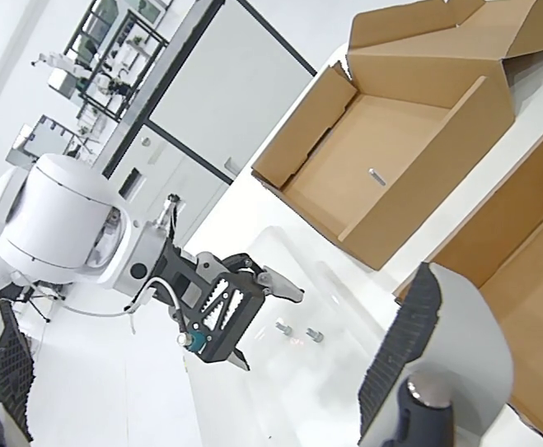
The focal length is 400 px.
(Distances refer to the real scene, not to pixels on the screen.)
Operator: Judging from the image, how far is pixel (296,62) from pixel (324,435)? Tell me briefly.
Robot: Approximately 97.9 cm.
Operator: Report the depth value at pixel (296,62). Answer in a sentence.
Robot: It's about 112.6 cm away.
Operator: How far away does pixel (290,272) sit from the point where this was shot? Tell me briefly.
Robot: Estimated at 52.0 cm.
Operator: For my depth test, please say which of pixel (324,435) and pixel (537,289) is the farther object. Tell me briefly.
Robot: Farther: pixel (324,435)
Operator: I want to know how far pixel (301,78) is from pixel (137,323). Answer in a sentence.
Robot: It's about 210.4 cm.
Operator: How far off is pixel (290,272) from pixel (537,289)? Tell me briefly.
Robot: Around 27.2 cm, point to point.
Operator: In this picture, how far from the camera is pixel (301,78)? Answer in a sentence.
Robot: I'd say 114.9 cm.
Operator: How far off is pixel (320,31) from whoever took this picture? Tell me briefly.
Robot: Approximately 295.8 cm.
